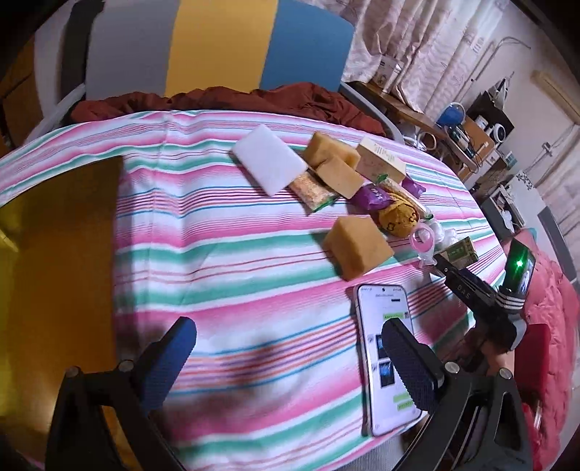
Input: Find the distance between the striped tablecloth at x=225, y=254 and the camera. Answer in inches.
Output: 8.2 inches
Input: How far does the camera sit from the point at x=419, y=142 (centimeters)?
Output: 97.6 centimeters
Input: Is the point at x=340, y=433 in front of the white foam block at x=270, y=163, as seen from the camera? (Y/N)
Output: Y
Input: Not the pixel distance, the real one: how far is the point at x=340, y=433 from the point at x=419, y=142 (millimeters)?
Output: 1332 millimeters
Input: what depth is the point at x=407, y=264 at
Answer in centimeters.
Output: 27.9 centimeters
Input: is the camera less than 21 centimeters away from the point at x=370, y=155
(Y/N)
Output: N
